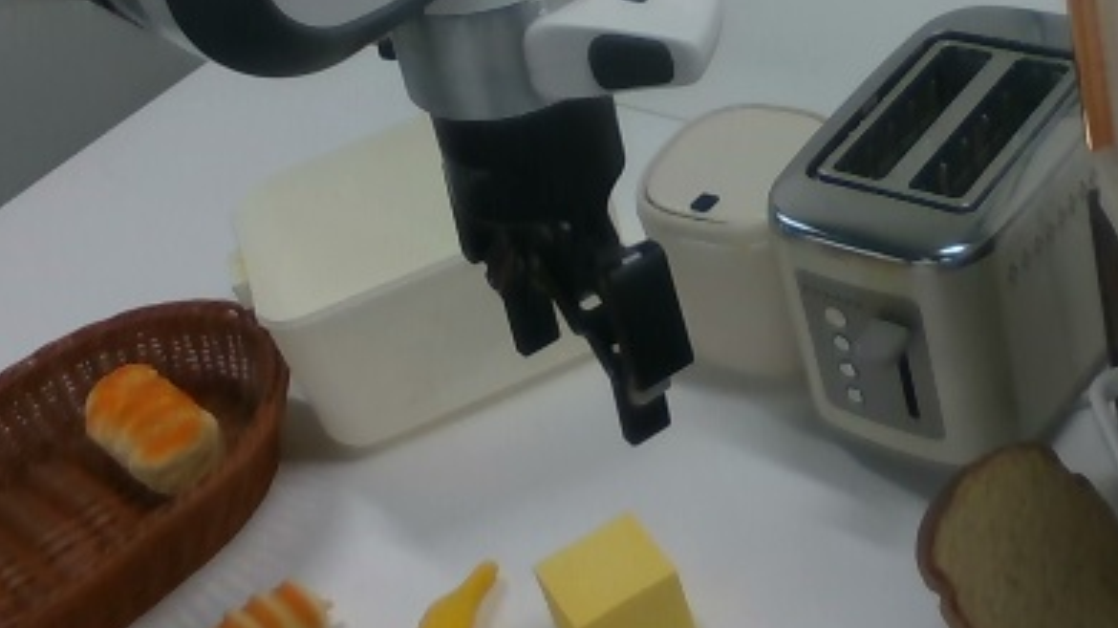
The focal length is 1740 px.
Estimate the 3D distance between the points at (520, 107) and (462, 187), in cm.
5.8
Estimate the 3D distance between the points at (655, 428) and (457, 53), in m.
0.195
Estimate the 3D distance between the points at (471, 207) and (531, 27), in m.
0.097
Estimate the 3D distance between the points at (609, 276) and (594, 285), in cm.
4.6
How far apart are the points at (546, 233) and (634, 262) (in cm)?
5.2
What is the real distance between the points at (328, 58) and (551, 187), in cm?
12.6
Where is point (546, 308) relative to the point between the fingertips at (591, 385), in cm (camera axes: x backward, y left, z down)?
-2.6, 2.3, -3.2
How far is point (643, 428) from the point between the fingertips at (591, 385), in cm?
5.6
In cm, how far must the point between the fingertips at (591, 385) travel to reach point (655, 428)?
5.7
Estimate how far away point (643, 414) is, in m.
0.741
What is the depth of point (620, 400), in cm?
74.2
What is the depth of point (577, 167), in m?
0.700
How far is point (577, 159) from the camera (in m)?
0.699
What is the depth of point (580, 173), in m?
0.702
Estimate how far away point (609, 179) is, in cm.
71.6
